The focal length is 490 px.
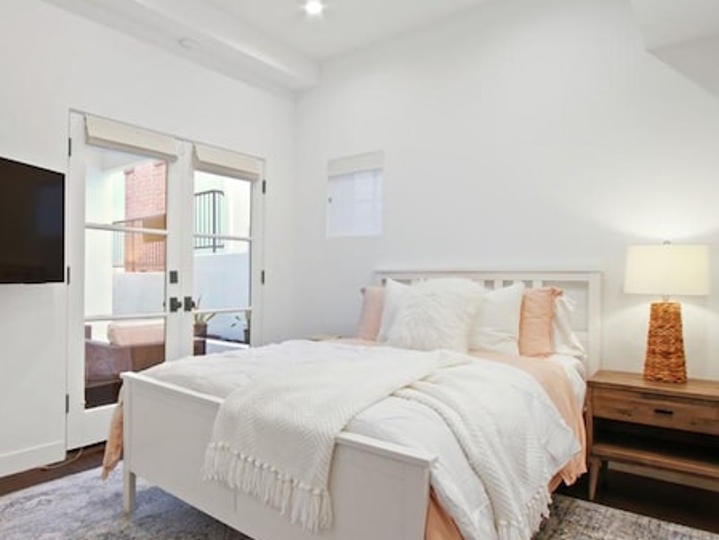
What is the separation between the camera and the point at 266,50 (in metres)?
3.96

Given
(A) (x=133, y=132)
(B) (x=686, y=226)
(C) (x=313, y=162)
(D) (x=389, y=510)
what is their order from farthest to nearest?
(C) (x=313, y=162) → (A) (x=133, y=132) → (B) (x=686, y=226) → (D) (x=389, y=510)

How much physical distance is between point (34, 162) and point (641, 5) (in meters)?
3.42

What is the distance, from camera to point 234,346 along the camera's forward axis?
4128 millimetres

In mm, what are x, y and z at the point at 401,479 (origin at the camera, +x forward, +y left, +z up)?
(1358, -113, -584)

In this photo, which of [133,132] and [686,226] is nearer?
[686,226]

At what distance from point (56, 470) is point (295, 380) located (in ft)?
6.39

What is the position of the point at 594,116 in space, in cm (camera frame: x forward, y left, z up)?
(312, -146, 96)

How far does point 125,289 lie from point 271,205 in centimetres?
154

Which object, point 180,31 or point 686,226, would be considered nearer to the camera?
point 686,226

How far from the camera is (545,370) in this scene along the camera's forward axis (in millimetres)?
2384

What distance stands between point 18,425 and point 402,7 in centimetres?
372

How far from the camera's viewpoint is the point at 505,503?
1481mm

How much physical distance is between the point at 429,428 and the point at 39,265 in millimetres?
2419

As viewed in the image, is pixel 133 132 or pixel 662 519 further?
pixel 133 132

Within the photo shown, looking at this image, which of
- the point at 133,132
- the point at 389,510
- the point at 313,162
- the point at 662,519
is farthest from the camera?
the point at 313,162

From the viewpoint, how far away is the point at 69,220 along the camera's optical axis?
3.03m

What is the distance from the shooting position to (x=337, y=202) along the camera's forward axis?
4.35m

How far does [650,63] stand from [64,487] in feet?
13.3

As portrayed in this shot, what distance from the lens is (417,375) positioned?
1894 mm

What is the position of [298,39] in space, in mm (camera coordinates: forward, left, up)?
(4036, 509, 1898)

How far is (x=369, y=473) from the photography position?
1422 mm

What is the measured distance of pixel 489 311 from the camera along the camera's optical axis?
2936 mm
